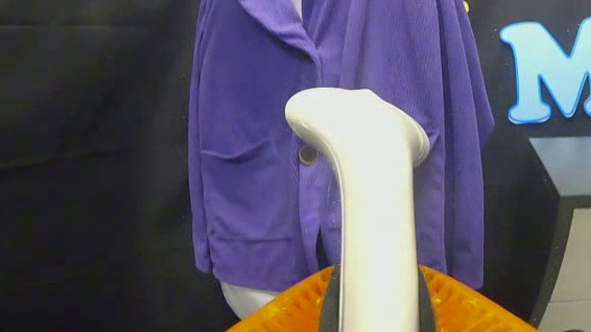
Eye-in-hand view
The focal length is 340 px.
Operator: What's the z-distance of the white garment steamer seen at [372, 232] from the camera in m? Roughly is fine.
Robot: 0.13
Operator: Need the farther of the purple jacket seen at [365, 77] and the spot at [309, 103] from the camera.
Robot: purple jacket seen at [365, 77]
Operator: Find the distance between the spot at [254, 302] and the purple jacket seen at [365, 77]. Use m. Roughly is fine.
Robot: 0.36
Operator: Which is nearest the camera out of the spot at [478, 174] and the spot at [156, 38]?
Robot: spot at [478, 174]
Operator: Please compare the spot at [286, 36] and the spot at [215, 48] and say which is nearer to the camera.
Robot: spot at [286, 36]
